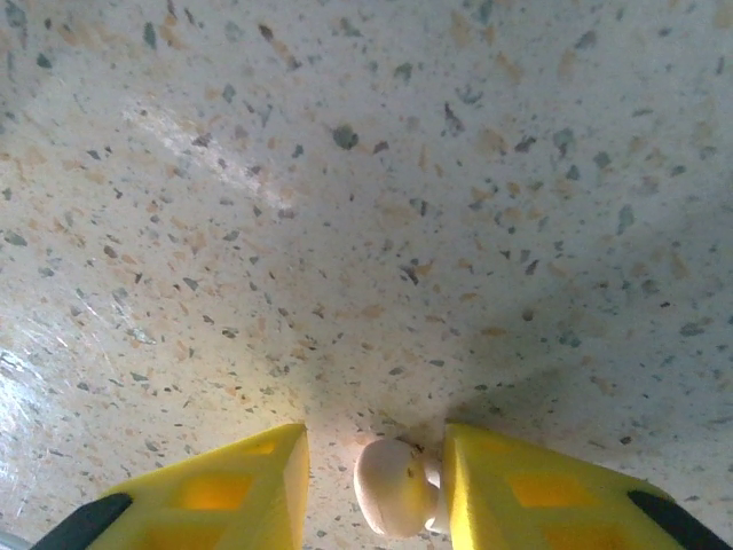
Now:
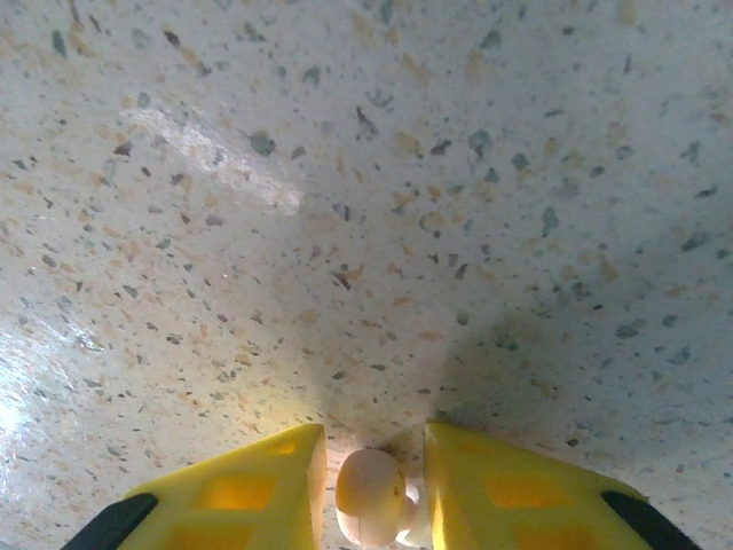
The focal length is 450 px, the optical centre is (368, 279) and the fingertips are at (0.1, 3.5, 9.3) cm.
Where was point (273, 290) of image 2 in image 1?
[339, 284]
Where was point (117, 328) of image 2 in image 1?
[172, 320]
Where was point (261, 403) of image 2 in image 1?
[312, 399]
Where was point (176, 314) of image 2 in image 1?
[235, 307]
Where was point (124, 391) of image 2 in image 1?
[171, 385]
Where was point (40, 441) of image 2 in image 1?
[77, 436]
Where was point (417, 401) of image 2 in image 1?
[472, 397]
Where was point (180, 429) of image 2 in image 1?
[224, 424]
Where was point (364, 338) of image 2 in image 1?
[426, 333]
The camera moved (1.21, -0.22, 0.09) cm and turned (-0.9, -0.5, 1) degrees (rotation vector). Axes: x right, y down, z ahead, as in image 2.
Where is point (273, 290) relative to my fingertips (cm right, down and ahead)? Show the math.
In image 1: (339, 284)
Lens distortion: small
With the camera's turn undone = (339, 284) rotated by (0.9, 0.5, -1) degrees = (343, 277)
Disparity in x = 343 - 273 = 70 px
Pixels from centre = 343 - 368 = -25 px
Depth = (focal length × move right - pixels from centre × move ahead) / disparity = (450 × 1.21 - (-25) × 0.09) / 70 = (544.5 - (-2.25)) / 70 = 546.75 / 70 = 7.8 cm
Right of the camera = (x - centre x) × depth / focal length = (273 - 368) × 7.8 / 450 = -1.6 cm
Down from the camera = (y - centre y) × depth / focal length = (290 - 279) × 7.8 / 450 = 0.2 cm
From the fingertips = (right, down, depth) - fingertips = (-1.6, 0.2, 7.8) - (0.1, 3.5, 9.3) = (-1.7, -3.3, -1.5) cm
Would the fingertips close on that exact spot? no
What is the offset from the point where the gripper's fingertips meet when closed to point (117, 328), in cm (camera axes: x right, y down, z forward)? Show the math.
In image 1: (172, 320)
Lens distortion: small
With the camera's turn undone = (172, 320) rotated by (0.9, 0.5, -1) degrees = (178, 316)
Disparity in x = 178 - 117 = 61 px
Pixels from centre = 178 - 368 = -190 px
Depth = (focal length × move right - pixels from centre × move ahead) / disparity = (450 × 1.21 - (-190) × 0.09) / 61 = (544.5 - (-17.1)) / 61 = 561.6 / 61 = 9.2 cm
Right of the camera = (x - centre x) × depth / focal length = (117 - 368) × 9.2 / 450 = -5.1 cm
Down from the camera = (y - centre y) × depth / focal length = (328 - 279) × 9.2 / 450 = 1.0 cm
From the fingertips = (right, down, depth) - fingertips = (-5.1, 1.0, 9.2) - (0.1, 3.5, 9.3) = (-5.2, -2.5, -0.1) cm
Would the fingertips close on that exact spot? no
